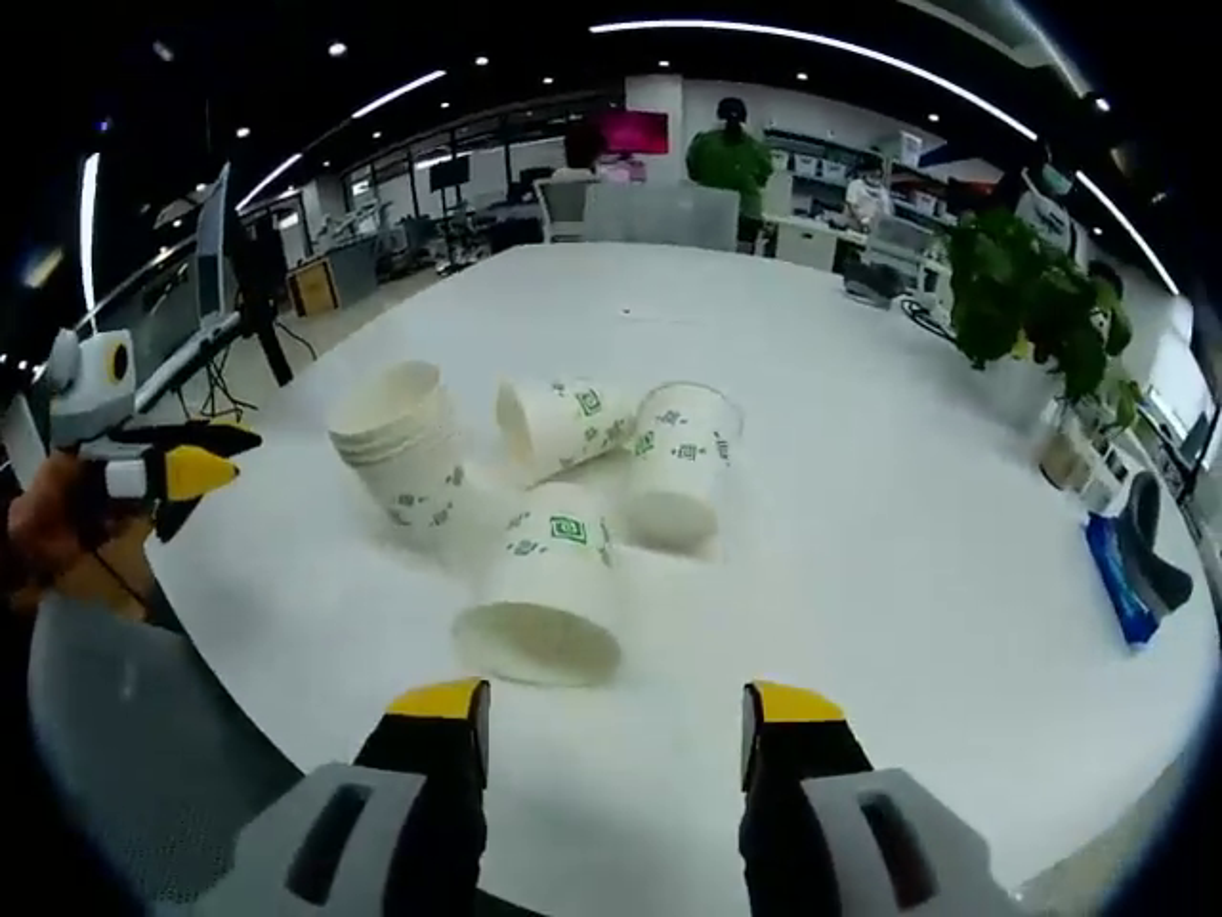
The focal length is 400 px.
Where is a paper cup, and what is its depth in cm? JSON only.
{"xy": [558, 425], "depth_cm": 25.0}
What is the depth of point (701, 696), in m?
0.175
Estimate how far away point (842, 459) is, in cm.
29.8
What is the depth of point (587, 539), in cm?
18.0
